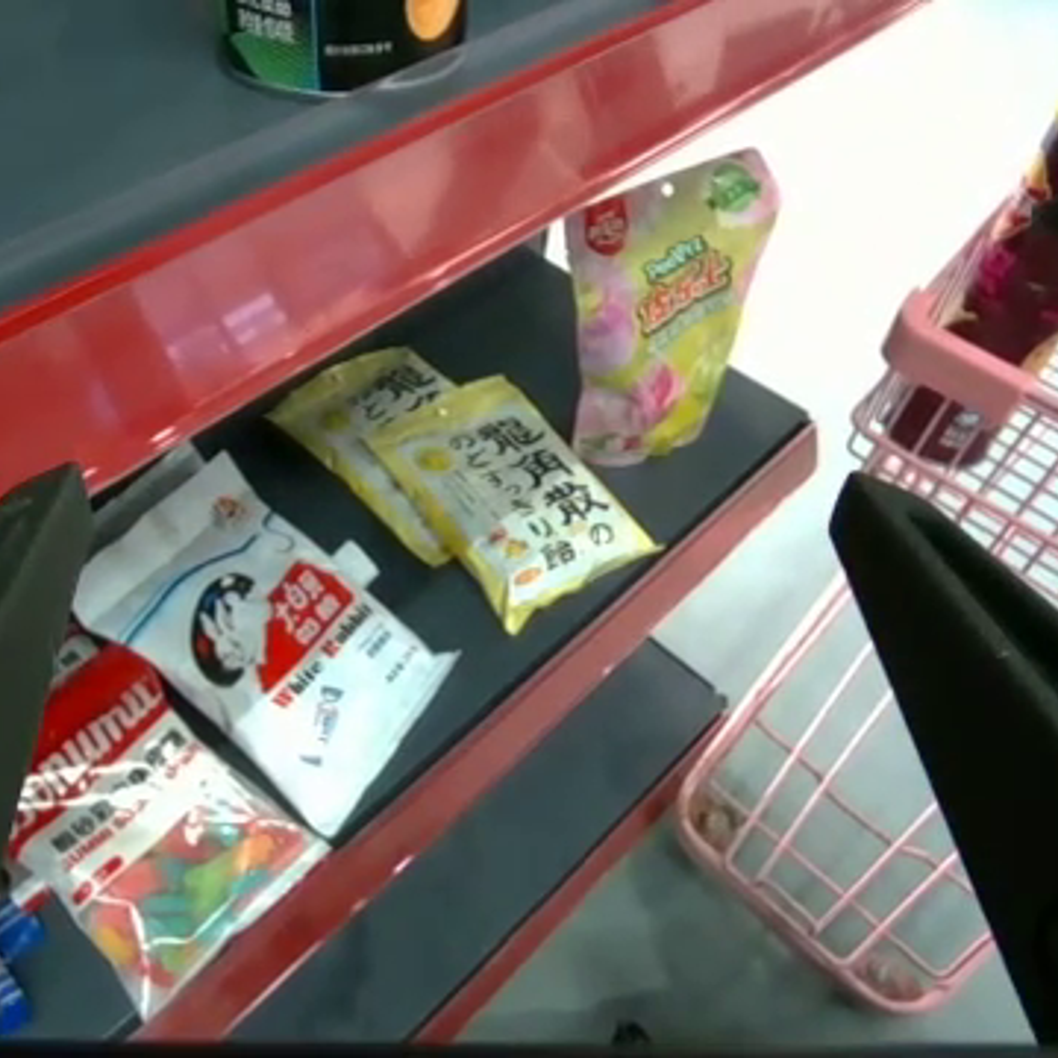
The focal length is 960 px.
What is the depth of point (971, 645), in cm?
9.7
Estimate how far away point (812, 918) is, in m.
0.95
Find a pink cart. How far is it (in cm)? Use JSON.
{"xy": [803, 839], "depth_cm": 99.1}
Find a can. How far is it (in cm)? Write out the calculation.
Pixel: (301, 45)
Edge pixels: (221, 48), (454, 48)
Size in pixels = 454 - 221 = 233 px
True size ≈ 5.8 cm
Depth = focal length × true size / size in pixels = 960 × 5.8 / 233 = 23.9 cm
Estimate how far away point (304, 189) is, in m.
0.22
